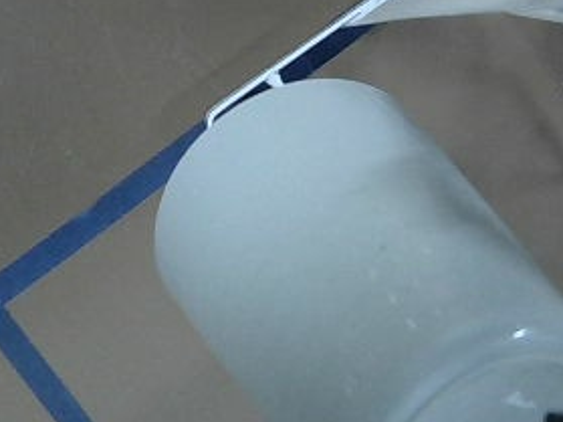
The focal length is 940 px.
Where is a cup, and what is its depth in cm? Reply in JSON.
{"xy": [364, 293], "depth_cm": 17.3}
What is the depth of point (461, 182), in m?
0.197
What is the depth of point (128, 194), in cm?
31.9
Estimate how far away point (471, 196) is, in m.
0.194
